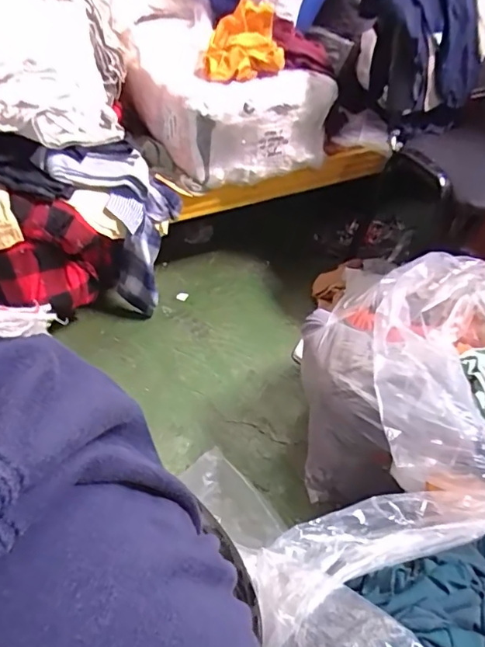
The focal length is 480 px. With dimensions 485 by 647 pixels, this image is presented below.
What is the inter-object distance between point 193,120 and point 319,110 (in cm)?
34.0

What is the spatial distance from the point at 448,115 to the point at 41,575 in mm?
1533

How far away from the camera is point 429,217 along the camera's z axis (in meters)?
1.821

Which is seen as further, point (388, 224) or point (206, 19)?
point (388, 224)

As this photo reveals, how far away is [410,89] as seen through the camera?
4.579 feet

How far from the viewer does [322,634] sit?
0.409m

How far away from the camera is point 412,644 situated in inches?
14.90

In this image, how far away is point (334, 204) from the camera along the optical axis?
182.9 cm

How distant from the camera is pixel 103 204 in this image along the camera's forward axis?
49.57 inches

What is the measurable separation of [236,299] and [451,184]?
622 millimetres

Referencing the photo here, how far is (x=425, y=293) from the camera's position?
1076mm

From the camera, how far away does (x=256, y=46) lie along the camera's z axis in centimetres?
137.3

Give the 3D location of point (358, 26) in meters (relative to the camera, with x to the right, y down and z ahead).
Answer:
(0.320, -0.811, 1.547)

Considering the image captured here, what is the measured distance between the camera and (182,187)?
1423 mm

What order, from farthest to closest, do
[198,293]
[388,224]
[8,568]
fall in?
1. [388,224]
2. [198,293]
3. [8,568]

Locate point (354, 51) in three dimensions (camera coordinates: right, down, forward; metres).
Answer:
(0.323, -0.776, 1.608)

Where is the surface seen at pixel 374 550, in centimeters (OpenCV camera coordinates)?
(16.0, 27.5, 55.6)

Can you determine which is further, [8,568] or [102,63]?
[102,63]

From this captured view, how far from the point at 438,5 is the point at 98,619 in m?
1.541

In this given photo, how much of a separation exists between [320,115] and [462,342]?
75.1 cm

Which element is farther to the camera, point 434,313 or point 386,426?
point 434,313

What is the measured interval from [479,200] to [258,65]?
644 millimetres

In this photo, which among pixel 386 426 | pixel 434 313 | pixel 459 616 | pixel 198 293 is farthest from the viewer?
pixel 198 293
